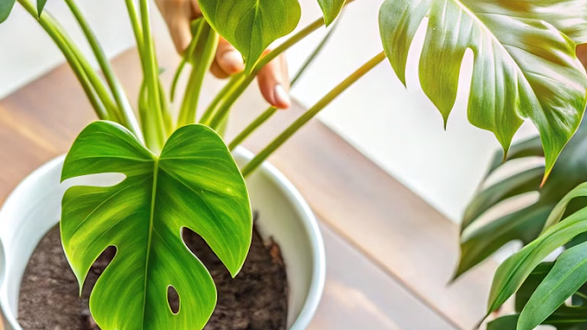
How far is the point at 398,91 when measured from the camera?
208cm

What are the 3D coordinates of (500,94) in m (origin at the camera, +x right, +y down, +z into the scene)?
(0.11, -0.04, 0.60)

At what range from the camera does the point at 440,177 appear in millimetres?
1924

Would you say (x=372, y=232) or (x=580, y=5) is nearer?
(x=580, y=5)

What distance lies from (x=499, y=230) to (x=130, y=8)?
0.37 metres

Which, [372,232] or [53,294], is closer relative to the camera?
[53,294]

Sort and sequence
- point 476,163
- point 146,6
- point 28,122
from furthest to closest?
point 476,163 → point 28,122 → point 146,6

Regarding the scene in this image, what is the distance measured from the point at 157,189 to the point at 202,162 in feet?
0.13

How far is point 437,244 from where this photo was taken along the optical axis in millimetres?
1039

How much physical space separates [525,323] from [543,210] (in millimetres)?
303

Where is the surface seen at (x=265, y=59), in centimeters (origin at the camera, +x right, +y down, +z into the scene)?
(-2, -7, 71)

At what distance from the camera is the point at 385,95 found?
2072mm

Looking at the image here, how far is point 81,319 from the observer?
31.2 inches

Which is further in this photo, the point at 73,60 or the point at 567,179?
the point at 567,179

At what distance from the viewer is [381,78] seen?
6.87 feet

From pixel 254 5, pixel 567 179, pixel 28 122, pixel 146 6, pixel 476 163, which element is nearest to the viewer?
pixel 254 5

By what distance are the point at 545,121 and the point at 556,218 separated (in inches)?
6.0

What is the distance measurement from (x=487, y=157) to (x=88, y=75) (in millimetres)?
1325

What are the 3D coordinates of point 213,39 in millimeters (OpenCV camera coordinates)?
(-55, -87, 754)

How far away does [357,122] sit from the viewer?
201 cm

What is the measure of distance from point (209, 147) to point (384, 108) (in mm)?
1471

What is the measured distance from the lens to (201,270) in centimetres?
62

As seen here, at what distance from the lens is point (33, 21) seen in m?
2.12
